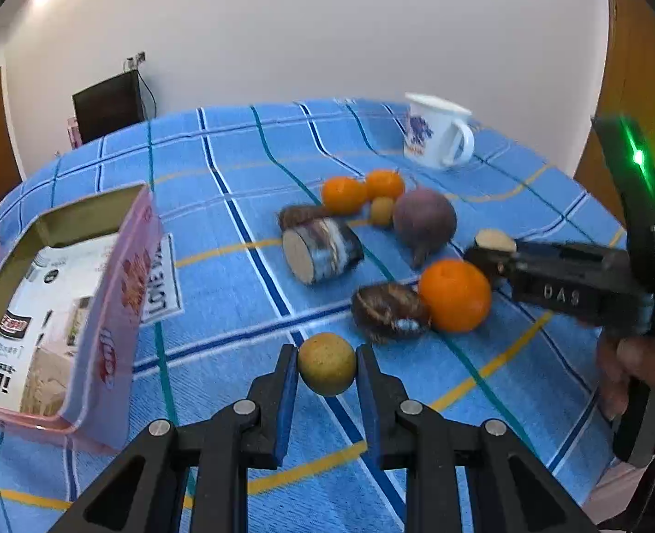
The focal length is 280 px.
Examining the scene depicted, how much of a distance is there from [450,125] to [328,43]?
109.2 centimetres

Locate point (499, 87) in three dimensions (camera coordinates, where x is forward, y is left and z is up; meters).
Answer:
(0.930, -0.784, 0.828)

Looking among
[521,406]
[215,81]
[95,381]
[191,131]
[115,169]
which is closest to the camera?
[95,381]

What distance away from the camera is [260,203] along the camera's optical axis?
253 millimetres

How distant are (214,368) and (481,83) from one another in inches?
56.13

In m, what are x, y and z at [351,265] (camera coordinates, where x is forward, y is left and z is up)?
(0.180, -0.015, 0.000)

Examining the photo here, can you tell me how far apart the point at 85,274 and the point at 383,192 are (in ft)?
0.911

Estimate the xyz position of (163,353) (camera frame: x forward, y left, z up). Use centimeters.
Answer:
(13.6, 9.3, -4.8)

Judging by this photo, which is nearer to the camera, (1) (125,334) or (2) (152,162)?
(1) (125,334)

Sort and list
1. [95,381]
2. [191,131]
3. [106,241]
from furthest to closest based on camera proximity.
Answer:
[191,131], [106,241], [95,381]

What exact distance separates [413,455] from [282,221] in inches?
6.97

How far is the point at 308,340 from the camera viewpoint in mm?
115

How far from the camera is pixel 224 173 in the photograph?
0.983 ft

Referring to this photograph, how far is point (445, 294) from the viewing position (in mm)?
146

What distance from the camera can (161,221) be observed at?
23.2 centimetres

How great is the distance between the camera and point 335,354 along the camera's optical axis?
107mm

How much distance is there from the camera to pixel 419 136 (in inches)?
13.69

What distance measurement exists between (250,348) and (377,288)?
0.076 m

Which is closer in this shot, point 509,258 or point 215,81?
point 509,258

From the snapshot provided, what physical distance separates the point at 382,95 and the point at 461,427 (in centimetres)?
136.6

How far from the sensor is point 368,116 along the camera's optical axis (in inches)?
16.20

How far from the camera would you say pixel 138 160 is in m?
0.291

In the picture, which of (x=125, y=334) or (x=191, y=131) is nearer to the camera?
(x=125, y=334)
